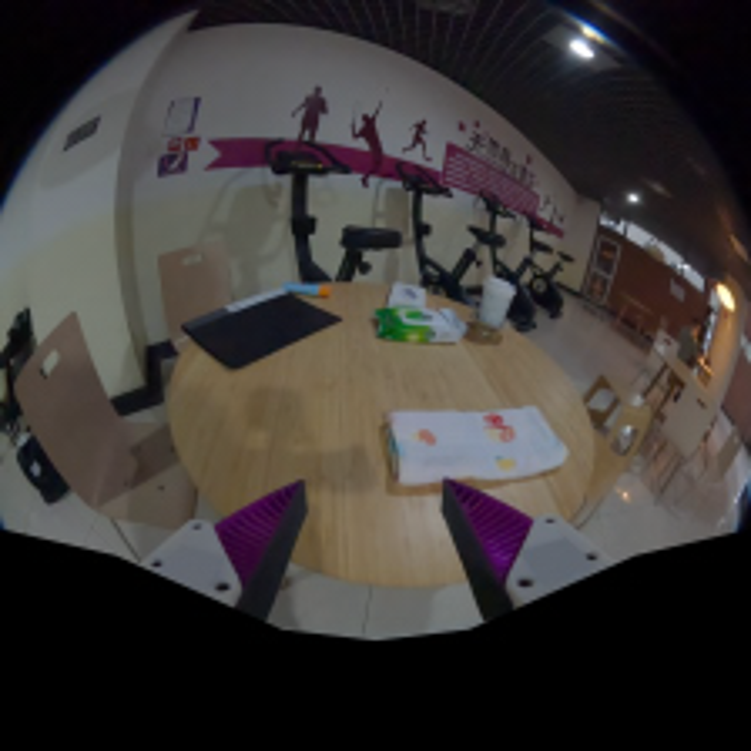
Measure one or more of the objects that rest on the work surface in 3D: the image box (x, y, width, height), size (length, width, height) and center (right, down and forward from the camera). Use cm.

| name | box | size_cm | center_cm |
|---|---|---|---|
| folded white towel | [389, 406, 178, 80] | [28.6, 12.8, 2.4] | [16.0, 10.4, 40.7] |

